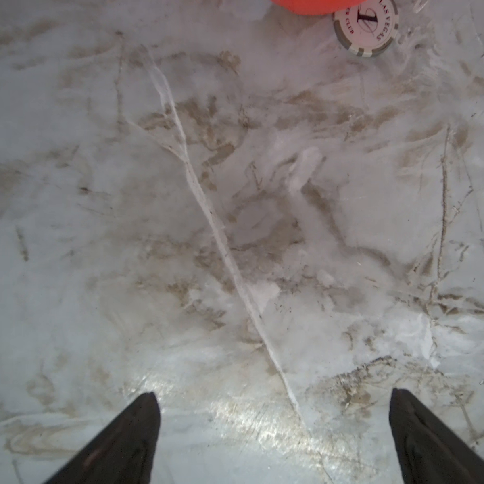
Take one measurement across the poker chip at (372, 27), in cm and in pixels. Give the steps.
Real size ≈ 3.9 cm
Endpoints: (339, 40), (398, 17)
Size in pixels = √((398 - 339)² + (40 - 17)²) = 63 px
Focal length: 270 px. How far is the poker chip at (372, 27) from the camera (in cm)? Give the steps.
Depth = focal length × real size / size in pixels = 270 × 3.9 / 63 = 16.7 cm
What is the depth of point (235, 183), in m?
0.159
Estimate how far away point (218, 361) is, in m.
0.160
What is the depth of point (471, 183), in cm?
17.5
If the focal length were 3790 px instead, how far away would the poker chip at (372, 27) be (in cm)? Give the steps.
Depth = focal length × real size / size in pixels = 3790 × 3.9 / 63 = 234.6 cm
